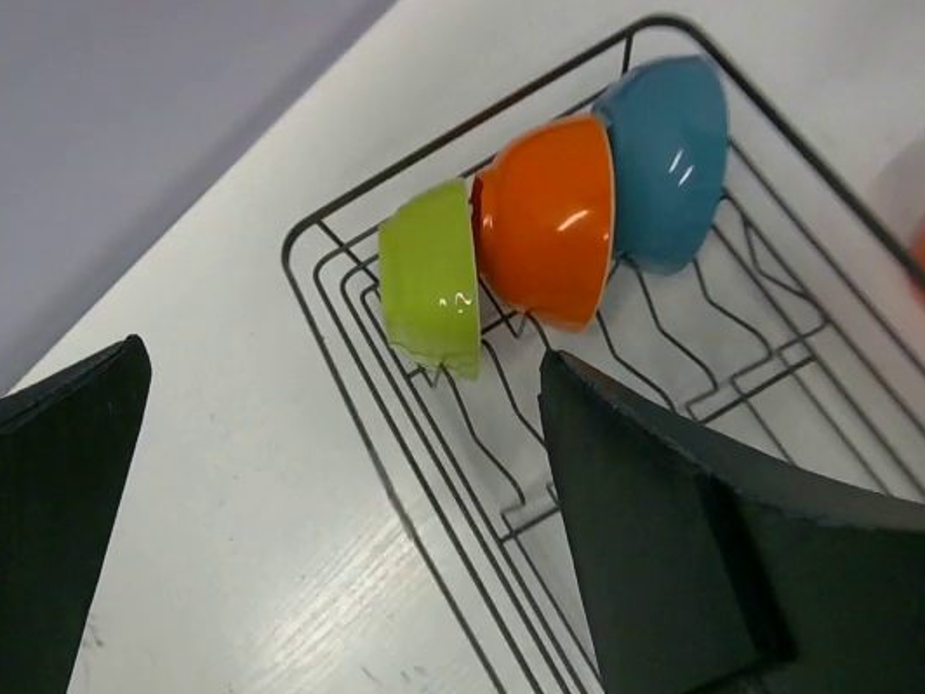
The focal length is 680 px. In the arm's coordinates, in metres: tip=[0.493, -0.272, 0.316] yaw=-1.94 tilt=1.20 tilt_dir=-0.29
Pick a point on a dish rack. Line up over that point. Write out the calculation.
Dish rack: pixel (786, 341)
Going straight down, the gripper lands at: (455, 453)
Gap right in the image ≈ 0.199 m
Gap up in the image ≈ 0.063 m
Image right, in the arm's axes = (cos(yaw), sin(yaw)) = (cos(-1.94), sin(-1.94)) = (-0.361, -0.933)
Image up, in the arm's axes = (-sin(yaw), cos(yaw)) = (0.933, -0.361)
Move = gap right · image right + gap up · image up = 0.199 · (-0.361, -0.933) + 0.063 · (0.933, -0.361) = (-0.013, -0.208) m
Goal = tip + move = (0.493, -0.272) + (-0.013, -0.208) = (0.480, -0.480) m
Length of the move = √((-0.013)² + (-0.208)²) = 0.208 m
Lined up before the move (within 0.02 m)? 0.208 ≥ 0.02, so no
